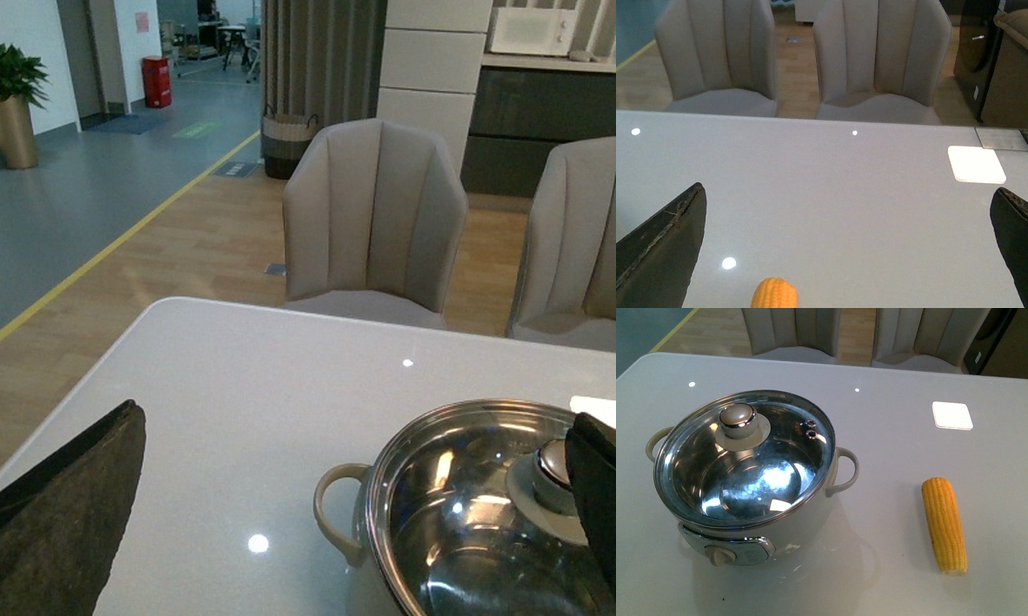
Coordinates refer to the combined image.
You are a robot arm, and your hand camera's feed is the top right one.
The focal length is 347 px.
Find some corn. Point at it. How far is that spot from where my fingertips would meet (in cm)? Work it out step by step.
Where the fingertips would meet: pixel (846, 198), depth ≈ 10.0 cm
Corn: pixel (773, 303), depth ≈ 36.6 cm
Forward = object depth − fingertip depth = 36.6 − 10.0 = 26.6 cm
Right of the fingertips ≈ -5.7 cm
Down from the fingertips ≈ 17.3 cm
Straight-line distance = √(forward² + right² + down²) = √(26.6² + (-5.7)² + 17.3²) = 32.2 cm
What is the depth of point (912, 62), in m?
1.15
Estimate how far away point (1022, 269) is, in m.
0.09
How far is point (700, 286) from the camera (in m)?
0.44
